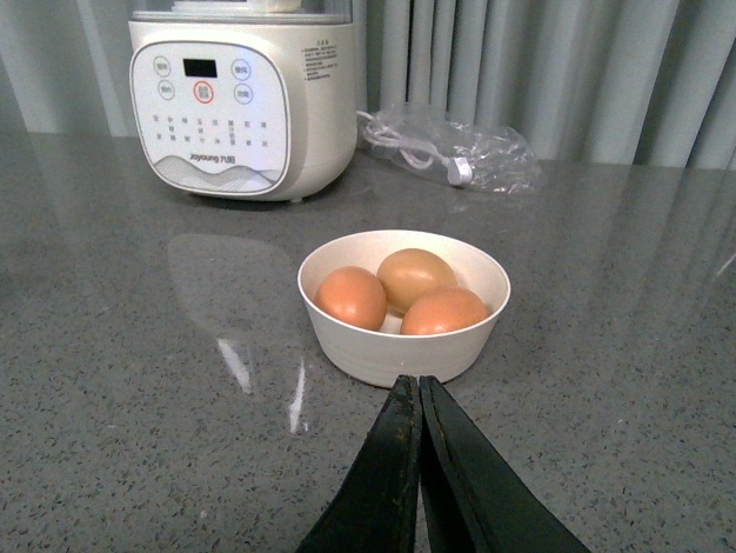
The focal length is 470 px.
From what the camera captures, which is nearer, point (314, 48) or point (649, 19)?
point (314, 48)

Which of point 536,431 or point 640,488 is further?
point 536,431

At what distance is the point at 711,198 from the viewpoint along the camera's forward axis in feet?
1.76

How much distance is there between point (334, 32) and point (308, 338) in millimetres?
294

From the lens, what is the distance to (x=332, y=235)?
0.42 m

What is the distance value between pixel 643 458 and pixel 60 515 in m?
0.25

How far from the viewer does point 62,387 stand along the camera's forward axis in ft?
0.82

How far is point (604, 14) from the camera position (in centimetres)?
59.3

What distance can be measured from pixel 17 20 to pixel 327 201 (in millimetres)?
572

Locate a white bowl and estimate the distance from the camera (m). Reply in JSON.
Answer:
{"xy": [343, 342], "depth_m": 0.233}

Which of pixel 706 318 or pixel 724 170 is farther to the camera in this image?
pixel 724 170

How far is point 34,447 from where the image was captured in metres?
0.21

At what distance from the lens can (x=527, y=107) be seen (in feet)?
2.17

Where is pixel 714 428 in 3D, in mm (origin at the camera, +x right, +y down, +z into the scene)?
(173, 76, 231)

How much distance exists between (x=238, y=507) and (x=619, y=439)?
17.9cm

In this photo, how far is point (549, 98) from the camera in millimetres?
639

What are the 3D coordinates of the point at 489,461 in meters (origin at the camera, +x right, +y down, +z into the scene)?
(0.019, 0.029, 0.072)

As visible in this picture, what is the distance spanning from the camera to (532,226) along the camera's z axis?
455 mm
